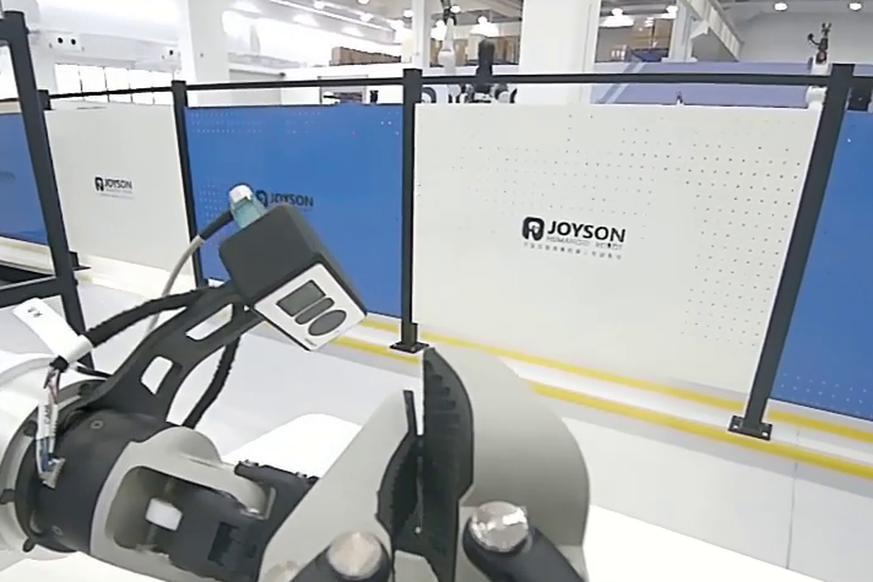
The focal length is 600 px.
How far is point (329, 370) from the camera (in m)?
2.335
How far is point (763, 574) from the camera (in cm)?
52.5
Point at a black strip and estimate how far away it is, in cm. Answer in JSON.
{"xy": [838, 91], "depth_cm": 149.4}
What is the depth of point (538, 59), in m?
4.522
